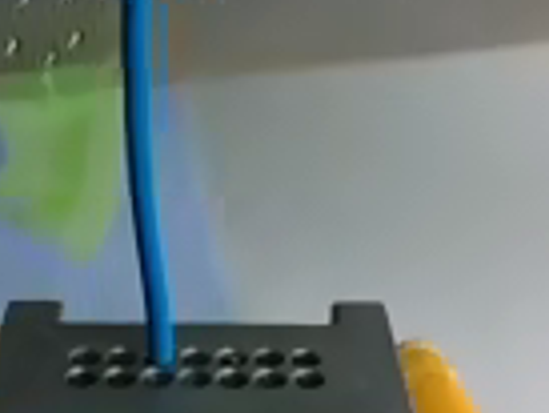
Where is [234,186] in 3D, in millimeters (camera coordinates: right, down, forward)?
(-21, -11, 633)

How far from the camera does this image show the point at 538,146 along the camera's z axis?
0.594 m

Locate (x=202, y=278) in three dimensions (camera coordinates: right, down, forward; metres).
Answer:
(-0.043, 0.043, 0.711)

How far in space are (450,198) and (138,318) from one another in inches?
8.84

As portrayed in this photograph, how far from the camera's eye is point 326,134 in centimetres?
59.0

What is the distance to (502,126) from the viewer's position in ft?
1.916

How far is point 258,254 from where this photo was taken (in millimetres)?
680

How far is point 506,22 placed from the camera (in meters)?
0.522

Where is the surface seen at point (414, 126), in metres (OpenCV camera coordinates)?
(0.067, -0.039, 0.587)

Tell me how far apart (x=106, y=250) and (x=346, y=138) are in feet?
0.600

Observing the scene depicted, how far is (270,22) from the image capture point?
52.3 cm

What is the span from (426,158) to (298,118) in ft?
0.234

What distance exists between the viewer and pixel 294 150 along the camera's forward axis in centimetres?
60.3

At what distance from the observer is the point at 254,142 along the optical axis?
1.960 ft

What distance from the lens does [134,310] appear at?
29.45 inches
